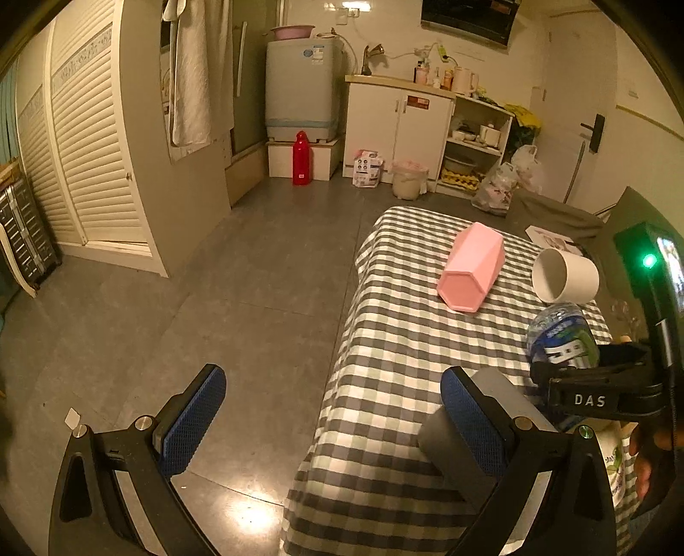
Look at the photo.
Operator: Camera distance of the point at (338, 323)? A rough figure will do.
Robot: Depth: 0.89 meters.
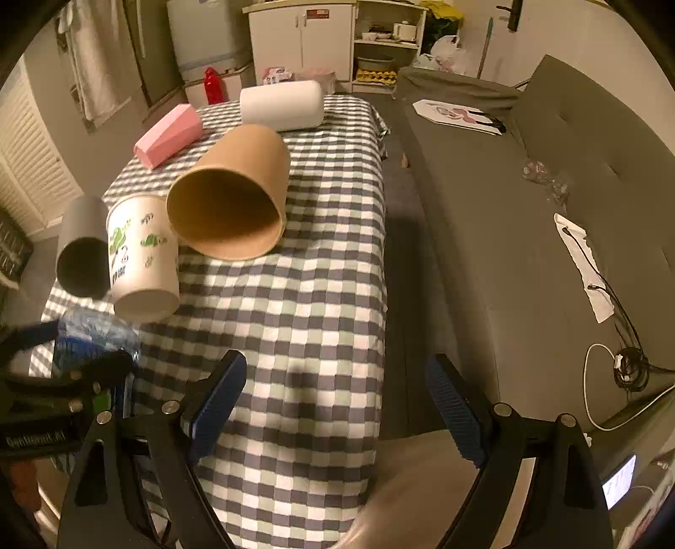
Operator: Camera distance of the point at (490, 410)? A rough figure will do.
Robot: Depth: 0.07 meters.
